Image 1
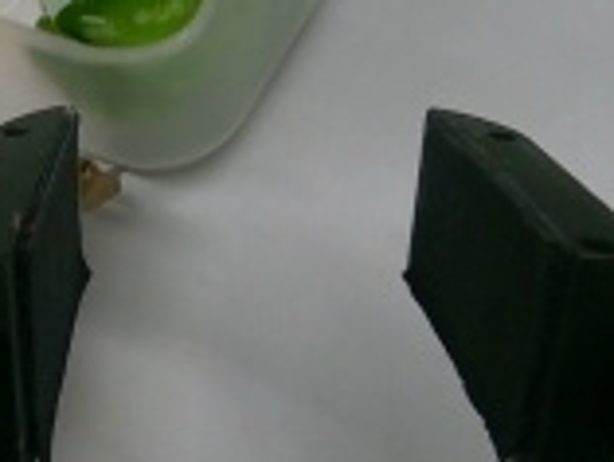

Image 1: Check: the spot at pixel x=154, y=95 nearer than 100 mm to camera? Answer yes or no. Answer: no
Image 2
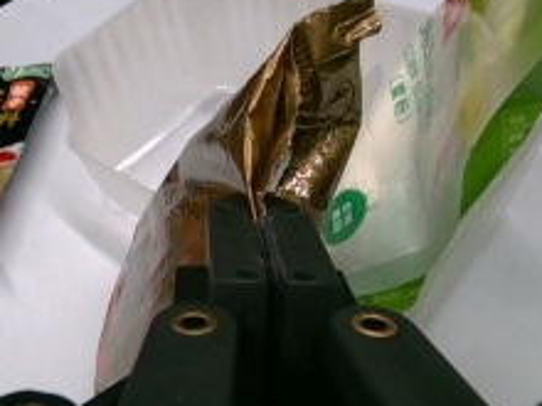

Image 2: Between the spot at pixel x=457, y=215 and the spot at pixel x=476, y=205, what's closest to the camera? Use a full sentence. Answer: In the depth comparison of the spot at pixel x=457, y=215 and the spot at pixel x=476, y=205, the closer one is the spot at pixel x=457, y=215.
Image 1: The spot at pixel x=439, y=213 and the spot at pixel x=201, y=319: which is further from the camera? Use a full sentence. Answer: Ranking the spot at pixel x=439, y=213 and the spot at pixel x=201, y=319 by depth, the farther comes out as the spot at pixel x=201, y=319.
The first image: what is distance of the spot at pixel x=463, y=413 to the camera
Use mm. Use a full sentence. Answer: From where the picture was taken, the spot at pixel x=463, y=413 is about 171 mm away.
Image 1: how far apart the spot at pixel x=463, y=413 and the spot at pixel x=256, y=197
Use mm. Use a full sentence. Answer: The segment joining the spot at pixel x=463, y=413 and the spot at pixel x=256, y=197 has a length of 64 mm.
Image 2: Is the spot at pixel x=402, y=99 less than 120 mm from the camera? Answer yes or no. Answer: no
